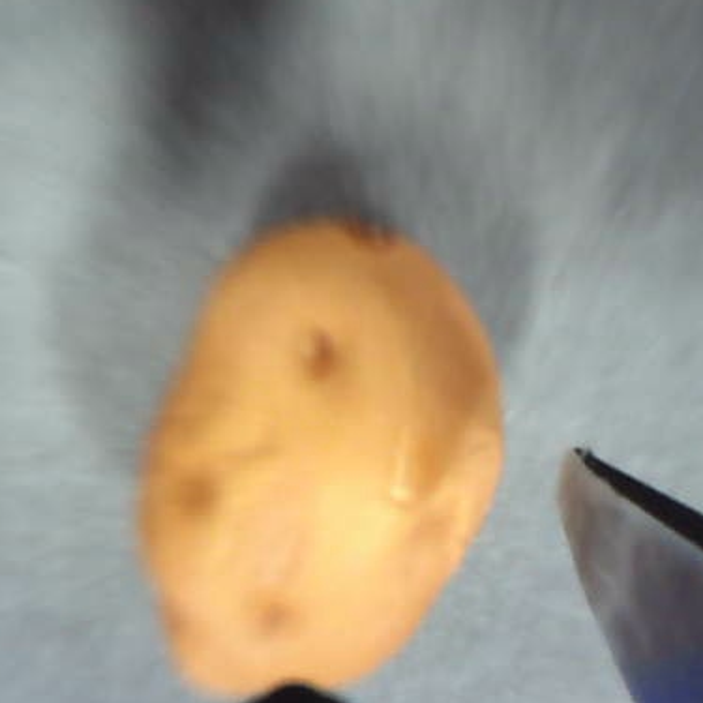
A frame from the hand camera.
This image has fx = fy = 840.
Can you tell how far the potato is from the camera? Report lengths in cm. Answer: 14.7 cm
